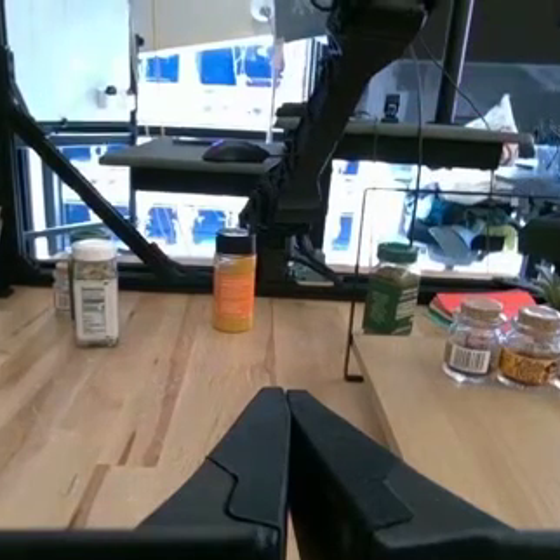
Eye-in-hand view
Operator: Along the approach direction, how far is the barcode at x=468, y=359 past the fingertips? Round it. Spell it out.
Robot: thirty centimetres
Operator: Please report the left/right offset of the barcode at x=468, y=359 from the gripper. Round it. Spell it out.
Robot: right: seventeen centimetres
